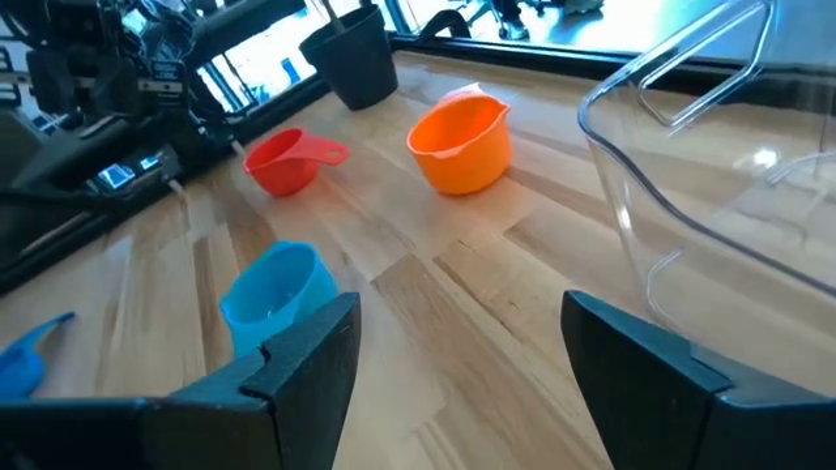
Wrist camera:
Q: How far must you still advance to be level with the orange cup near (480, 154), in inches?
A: ~8.4 in
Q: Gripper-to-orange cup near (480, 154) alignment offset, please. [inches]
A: right: 1.1 in and up: 0.1 in
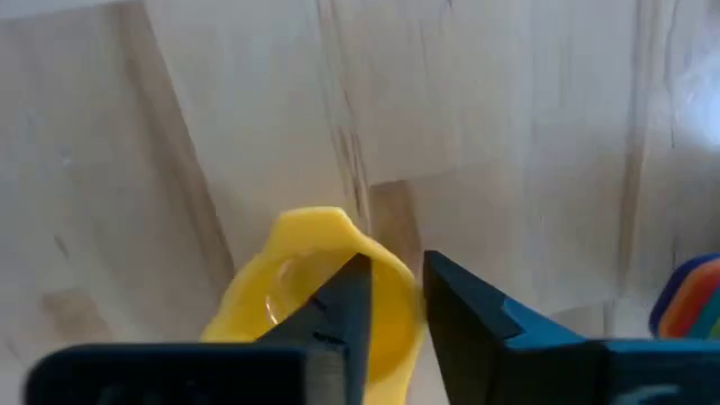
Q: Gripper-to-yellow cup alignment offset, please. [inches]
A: left: 0.9 in and up: 0.5 in
